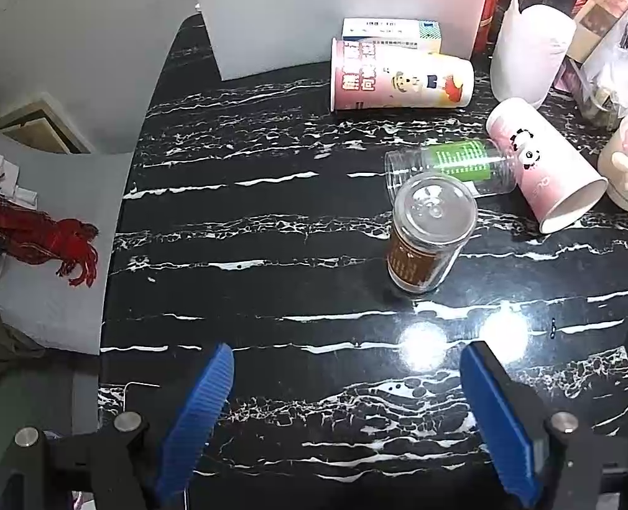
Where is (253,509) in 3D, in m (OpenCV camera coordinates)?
(-0.061, 0.237, 0.296)

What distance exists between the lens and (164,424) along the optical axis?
3.15 inches

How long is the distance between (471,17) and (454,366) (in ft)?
1.333

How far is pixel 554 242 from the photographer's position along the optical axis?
1.150ft

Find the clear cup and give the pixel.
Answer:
[431,240]

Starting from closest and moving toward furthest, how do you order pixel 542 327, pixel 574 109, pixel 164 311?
pixel 542 327, pixel 164 311, pixel 574 109

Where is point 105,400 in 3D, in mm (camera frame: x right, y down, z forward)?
(-229, 159, 350)

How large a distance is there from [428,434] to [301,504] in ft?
0.434

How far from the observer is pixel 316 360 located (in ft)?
1.127

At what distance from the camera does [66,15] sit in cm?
53.9

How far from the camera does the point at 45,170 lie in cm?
78.6

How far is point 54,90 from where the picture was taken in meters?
0.721

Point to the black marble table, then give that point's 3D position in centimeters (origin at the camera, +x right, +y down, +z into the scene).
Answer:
(293,338), at (-2.0, 7.8, 35.3)

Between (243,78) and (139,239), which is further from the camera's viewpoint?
(243,78)

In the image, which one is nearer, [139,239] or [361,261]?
[361,261]

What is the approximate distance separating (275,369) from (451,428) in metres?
0.171

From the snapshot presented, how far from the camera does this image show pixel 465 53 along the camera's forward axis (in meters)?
0.437

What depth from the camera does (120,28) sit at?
603mm

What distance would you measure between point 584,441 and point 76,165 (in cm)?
106.8
